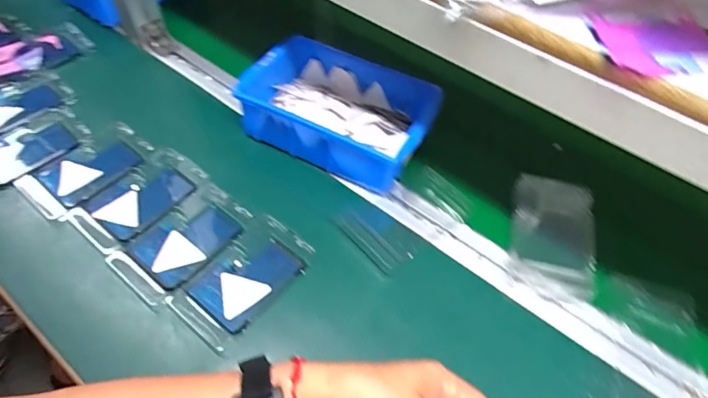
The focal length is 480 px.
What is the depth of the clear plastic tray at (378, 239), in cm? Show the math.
Edge pixels: (350, 204), (407, 261)
Real size: about 8.1 cm
Apparent size = sqrt((407 - 350)^2 + (261 - 204)^2) = 81 px
Depth = focal length * real size / apparent size = 480 * 8.1 / 81 = 48.0 cm
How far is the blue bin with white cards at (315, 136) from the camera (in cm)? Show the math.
Edge pixels: (247, 68), (420, 144)
Real size: about 21.6 cm
Apparent size = sqrt((420 - 247)^2 + (144 - 68)^2) = 189 px
Depth = focal length * real size / apparent size = 480 * 21.6 / 189 = 54.9 cm
